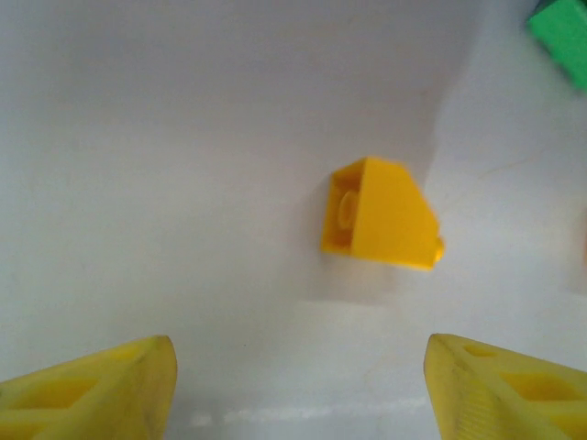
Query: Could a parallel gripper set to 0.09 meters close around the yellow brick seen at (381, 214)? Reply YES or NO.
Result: YES.
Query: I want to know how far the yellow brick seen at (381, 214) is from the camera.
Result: Close to 11.1 centimeters.
